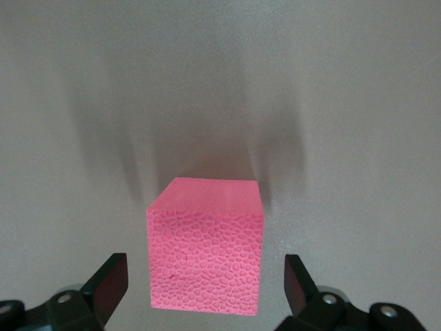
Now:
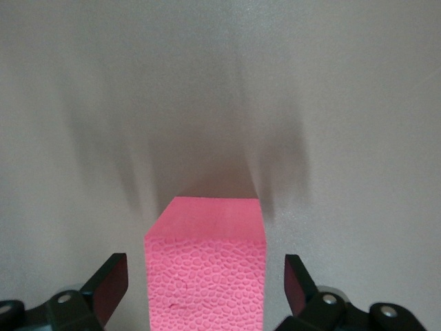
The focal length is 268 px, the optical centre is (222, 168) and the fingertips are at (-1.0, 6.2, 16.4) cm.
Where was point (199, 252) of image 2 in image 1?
[199, 225]
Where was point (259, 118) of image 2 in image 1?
[259, 103]
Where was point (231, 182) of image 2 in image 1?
[231, 164]
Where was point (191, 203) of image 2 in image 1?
[192, 182]
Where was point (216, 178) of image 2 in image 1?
[216, 160]
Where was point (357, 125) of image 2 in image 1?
[353, 111]
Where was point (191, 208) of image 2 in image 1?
[191, 186]
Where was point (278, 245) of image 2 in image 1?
[274, 226]
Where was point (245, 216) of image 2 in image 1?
[244, 194]
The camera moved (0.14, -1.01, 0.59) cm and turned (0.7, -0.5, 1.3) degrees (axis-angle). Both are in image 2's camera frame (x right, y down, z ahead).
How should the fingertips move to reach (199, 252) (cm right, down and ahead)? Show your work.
Match in image 1: (199, 225)
Lens distortion: small
With the camera's turn undone = (199, 225) rotated by (-0.7, 0.5, -1.3) degrees = (203, 229)
Disparity in y = 229 - 252 = -23 px
Pixels from centre = 229 - 168 = 61 px
Depth = (focal length × move down - pixels from centre × move ahead) / disparity = (268 × (-1.01) - 61 × 0.59) / (-23) = (-270.68 - 35.99) / (-23) = -306.67 / (-23) = 13.3 cm
Right of the camera = (x - centre x) × depth / focal length = (199 - 222) × 13.3 / 268 = -1.1 cm
Down from the camera = (y - centre y) × depth / focal length = (252 - 168) × 13.3 / 268 = 4.2 cm
Offset = (right, down, depth) - fingertips = (-1.1, 4.2, 13.3) - (-1.0, 6.2, 16.4) = (-0.1, -2.0, -3.1) cm
Would the fingertips close on that exact spot? no
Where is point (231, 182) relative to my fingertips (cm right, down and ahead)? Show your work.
Match in image 1: (231, 164)
Lens distortion: small
With the camera's turn undone = (231, 164) rotated by (-0.7, 0.5, -1.3) degrees = (233, 167)
Disparity in y = 167 - 182 = -15 px
Pixels from centre = 167 - 168 = -1 px
Depth = (focal length × move down - pixels from centre × move ahead) / disparity = (268 × (-1.01) - (-1) × 0.59) / (-15) = (-270.68 - (-0.59)) / (-15) = -270.09 / (-15) = 18.0 cm
Right of the camera = (x - centre x) × depth / focal length = (231 - 222) × 18.0 / 268 = 0.6 cm
Down from the camera = (y - centre y) × depth / focal length = (182 - 168) × 18.0 / 268 = 0.9 cm
Offset = (right, down, depth) - fingertips = (0.6, 0.9, 18.0) - (-1.0, 6.2, 16.4) = (1.6, -5.3, 1.6) cm
Would the fingertips close on that exact spot? no
